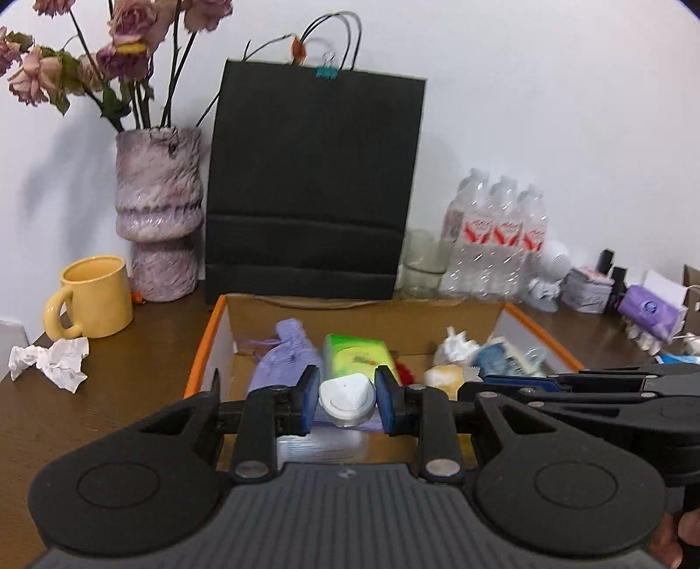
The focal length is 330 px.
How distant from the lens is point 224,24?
347 mm

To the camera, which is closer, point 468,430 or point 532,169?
point 468,430

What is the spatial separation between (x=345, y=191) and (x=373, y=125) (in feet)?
0.29

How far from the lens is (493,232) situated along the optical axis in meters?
0.50

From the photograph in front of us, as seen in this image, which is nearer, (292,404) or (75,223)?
(292,404)

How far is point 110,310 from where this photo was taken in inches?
12.27

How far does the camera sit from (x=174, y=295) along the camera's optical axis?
1.367ft

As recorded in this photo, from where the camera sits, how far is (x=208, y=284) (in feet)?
1.30

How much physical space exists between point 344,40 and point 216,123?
0.24 metres

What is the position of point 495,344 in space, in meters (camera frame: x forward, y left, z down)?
(0.264, -0.129, 0.045)

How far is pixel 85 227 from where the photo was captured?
0.44m

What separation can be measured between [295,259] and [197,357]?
0.722 feet

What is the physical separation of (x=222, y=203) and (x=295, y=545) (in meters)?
0.38

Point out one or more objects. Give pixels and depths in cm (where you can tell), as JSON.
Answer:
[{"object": "box", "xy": [199, 363], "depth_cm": 20.4}, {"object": "white case", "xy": [348, 399]}]

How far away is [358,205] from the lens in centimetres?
39.1

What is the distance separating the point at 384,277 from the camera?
433mm

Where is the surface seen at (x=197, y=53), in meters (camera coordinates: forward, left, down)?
(0.361, 0.231, -0.367)

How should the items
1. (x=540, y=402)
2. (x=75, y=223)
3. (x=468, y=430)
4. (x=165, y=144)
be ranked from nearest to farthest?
1. (x=468, y=430)
2. (x=540, y=402)
3. (x=165, y=144)
4. (x=75, y=223)
